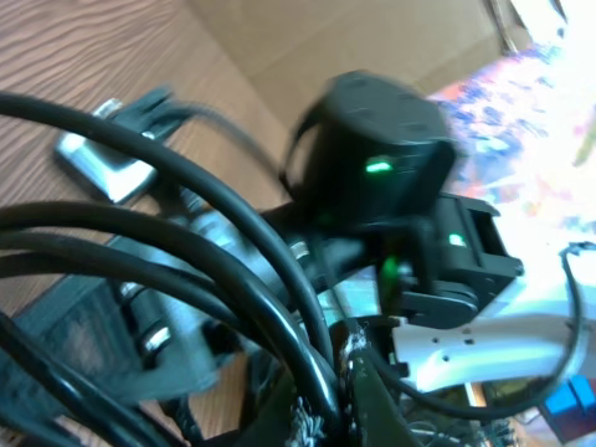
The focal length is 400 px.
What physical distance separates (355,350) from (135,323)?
9.5cm

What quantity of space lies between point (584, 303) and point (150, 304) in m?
0.273

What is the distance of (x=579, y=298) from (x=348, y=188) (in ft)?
0.619

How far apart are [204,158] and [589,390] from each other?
141.1 cm

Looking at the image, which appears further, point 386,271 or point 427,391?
point 427,391

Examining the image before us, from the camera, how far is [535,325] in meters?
0.328

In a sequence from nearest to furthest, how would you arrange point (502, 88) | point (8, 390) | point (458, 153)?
point (8, 390), point (458, 153), point (502, 88)

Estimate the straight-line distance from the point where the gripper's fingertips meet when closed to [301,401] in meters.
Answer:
0.029

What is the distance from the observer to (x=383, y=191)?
0.611 ft

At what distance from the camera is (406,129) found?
0.573 ft

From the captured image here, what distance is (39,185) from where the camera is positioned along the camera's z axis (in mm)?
347

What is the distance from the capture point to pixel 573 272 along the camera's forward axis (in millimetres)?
246

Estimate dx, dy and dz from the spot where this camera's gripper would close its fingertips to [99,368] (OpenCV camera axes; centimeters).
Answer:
(-7.7, 1.6, 5.1)

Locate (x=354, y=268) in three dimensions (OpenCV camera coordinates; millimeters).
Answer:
(33, 26, 232)

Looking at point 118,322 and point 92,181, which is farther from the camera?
point 92,181

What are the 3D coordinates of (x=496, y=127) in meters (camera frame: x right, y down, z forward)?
(0.415, -0.202, 0.806)

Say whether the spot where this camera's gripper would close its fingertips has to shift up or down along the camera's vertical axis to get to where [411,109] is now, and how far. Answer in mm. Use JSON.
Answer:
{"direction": "up", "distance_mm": 88}

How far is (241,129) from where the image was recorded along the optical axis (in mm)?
676

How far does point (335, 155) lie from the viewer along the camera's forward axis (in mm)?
181

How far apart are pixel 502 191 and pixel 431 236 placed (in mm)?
798

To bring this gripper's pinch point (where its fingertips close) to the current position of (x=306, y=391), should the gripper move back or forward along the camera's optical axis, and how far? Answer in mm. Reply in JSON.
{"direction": "back", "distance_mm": 25}

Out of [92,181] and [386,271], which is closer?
[92,181]

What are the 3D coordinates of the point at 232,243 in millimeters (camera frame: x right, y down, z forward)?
(-26, 8, 166)

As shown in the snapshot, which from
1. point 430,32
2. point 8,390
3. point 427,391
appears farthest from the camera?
point 430,32

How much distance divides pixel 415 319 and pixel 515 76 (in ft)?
2.292

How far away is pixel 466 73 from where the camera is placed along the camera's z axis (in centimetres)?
72.5

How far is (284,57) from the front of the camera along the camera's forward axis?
0.746 meters
